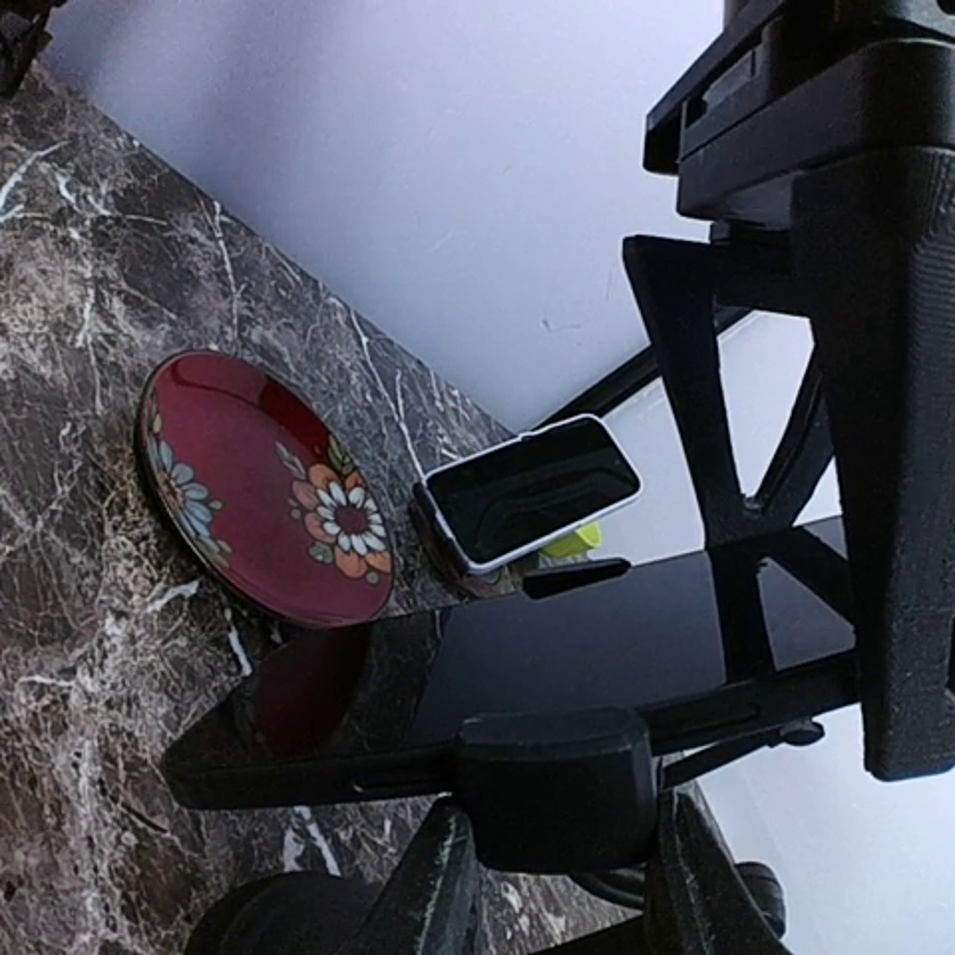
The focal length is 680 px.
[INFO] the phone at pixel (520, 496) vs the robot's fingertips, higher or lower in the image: higher
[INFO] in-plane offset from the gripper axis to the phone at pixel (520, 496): 1.1 in to the left, 4.7 in down
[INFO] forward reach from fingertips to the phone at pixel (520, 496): 13.5 in
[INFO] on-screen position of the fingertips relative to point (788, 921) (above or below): above
